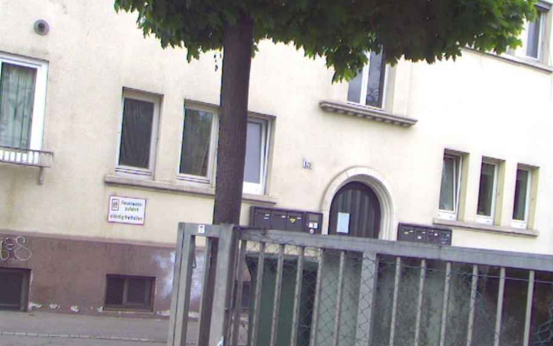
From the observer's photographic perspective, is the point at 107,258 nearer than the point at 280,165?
Yes

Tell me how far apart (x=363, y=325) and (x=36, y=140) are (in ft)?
18.3

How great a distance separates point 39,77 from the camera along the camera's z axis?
763 cm

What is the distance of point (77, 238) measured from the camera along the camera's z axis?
7606 mm

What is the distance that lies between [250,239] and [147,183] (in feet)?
14.8

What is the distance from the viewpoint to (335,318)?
3576 millimetres

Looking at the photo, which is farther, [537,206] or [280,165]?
[537,206]

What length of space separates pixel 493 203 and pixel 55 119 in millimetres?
7572

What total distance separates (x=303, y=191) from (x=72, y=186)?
3357 millimetres

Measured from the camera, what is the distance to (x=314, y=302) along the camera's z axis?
3.87m

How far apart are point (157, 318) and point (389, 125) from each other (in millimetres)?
4717

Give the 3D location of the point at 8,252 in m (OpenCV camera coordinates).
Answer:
(-3.25, 0.93, 7.20)

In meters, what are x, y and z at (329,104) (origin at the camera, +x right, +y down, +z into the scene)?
(0.80, -0.98, 9.25)

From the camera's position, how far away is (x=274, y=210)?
8756 mm

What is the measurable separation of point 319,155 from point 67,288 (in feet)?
13.5

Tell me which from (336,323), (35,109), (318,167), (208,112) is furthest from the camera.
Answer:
(318,167)

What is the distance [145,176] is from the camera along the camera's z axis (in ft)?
27.1

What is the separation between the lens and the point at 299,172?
9131 mm

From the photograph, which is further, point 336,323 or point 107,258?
point 107,258

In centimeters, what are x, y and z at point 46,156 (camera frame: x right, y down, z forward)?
(-284, -19, 743)

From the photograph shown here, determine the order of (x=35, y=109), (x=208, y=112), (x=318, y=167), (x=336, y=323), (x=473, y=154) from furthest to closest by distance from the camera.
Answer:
(x=473, y=154)
(x=318, y=167)
(x=208, y=112)
(x=35, y=109)
(x=336, y=323)

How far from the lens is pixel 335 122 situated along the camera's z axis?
9428mm

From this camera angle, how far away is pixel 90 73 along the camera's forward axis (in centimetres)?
786
